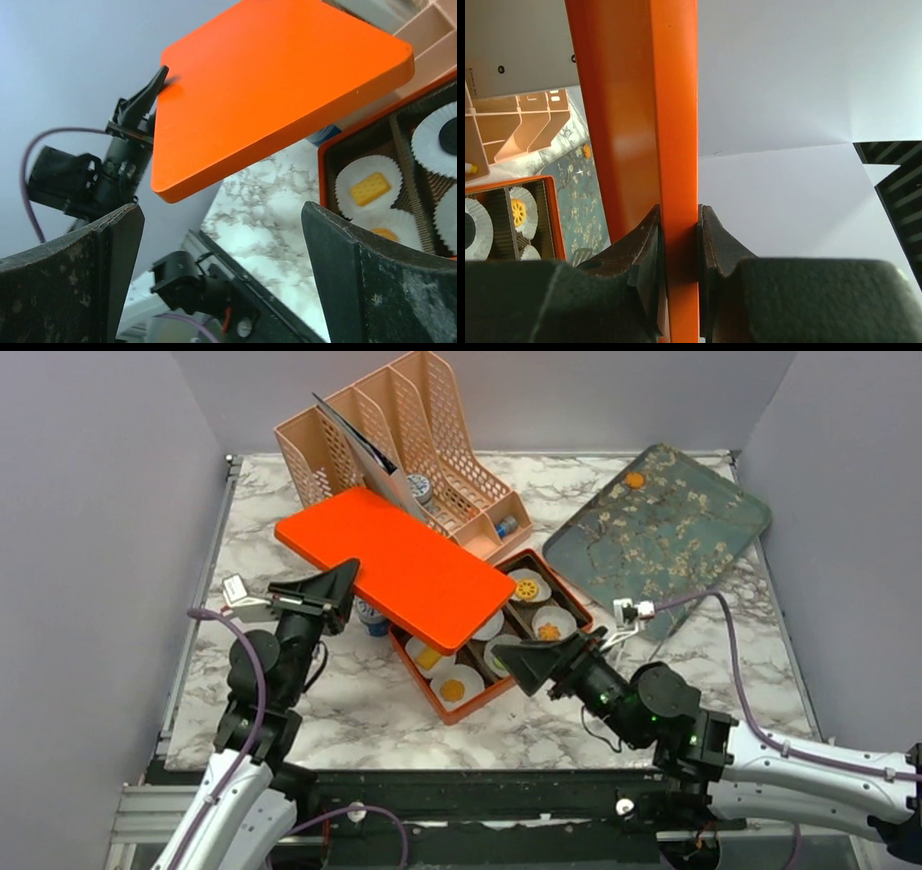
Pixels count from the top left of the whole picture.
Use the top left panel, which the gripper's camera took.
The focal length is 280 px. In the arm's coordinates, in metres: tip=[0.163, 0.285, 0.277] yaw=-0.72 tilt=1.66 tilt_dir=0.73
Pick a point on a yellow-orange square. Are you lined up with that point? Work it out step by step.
Yellow-orange square: pixel (370, 187)
Spot straight below the gripper: (448, 326)
Offset right in the image: about 0.005 m (measured in the arm's xy plane; from this camera angle, the point appears left of the landing spot)
Offset up in the image: about 0.168 m
Image right, in the arm's axes = (cos(yaw), sin(yaw)) = (cos(-0.72), sin(-0.72)) = (0.752, -0.659)
Image up, in the arm's axes = (-sin(yaw), cos(yaw)) = (0.659, 0.752)
Move = offset right * image right + offset up * image up = 0.005 * (0.752, -0.659) + 0.168 * (0.659, 0.752) = (0.114, 0.123) m
New position = tip + move = (0.163, 0.285) + (0.114, 0.123) = (0.277, 0.408) m
Distance to move = sqrt(0.114^2 + 0.123^2) = 0.168 m
Lined up (within 0.02 m)? 0.168 >= 0.02, so no
